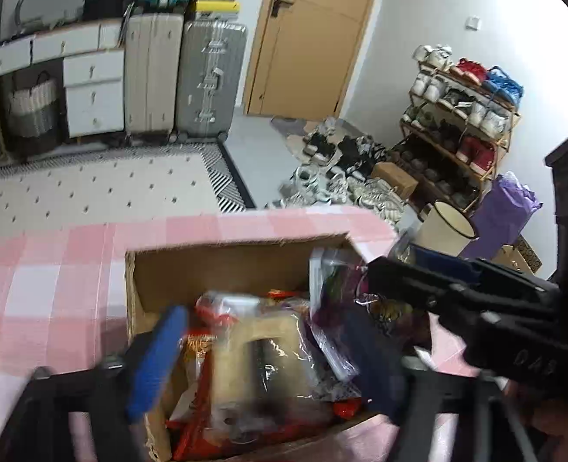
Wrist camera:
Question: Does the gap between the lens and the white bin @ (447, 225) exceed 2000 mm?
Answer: No.

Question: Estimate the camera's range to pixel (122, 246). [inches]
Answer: 14.1

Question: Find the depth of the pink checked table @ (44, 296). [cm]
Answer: 25.0

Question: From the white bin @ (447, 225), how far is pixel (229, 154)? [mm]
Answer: 1418

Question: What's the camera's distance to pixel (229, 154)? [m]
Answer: 1.770

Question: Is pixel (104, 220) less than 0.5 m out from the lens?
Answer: No.

